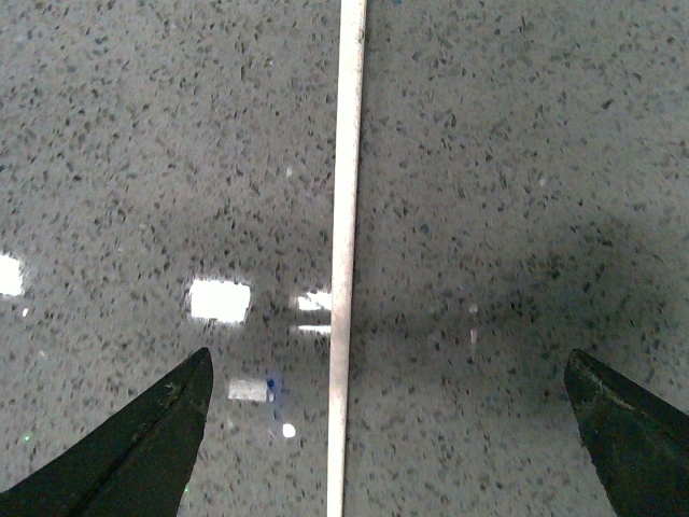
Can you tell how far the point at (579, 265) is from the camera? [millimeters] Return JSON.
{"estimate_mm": 131}
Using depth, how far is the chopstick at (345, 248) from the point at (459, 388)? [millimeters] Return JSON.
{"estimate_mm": 59}
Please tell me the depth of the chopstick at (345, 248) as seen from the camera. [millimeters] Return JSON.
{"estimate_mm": 135}
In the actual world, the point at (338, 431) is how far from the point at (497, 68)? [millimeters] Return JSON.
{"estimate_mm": 124}
